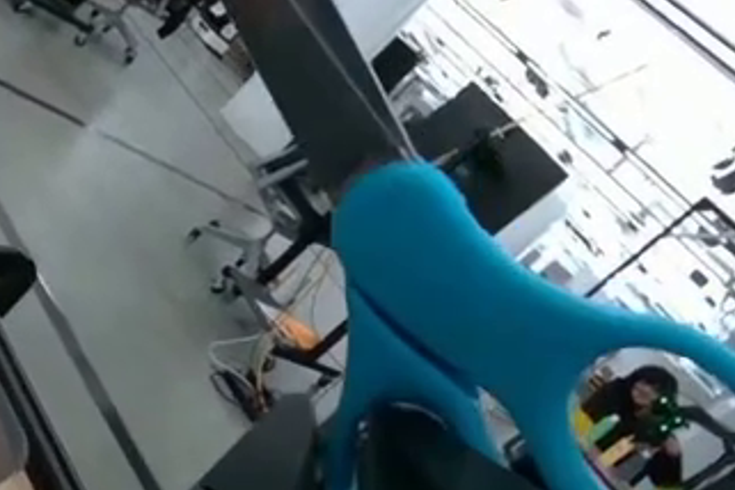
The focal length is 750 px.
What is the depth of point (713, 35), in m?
4.139
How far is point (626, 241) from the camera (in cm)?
439.1
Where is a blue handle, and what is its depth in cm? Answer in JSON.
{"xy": [463, 326], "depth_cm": 9.6}
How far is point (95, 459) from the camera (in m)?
2.069
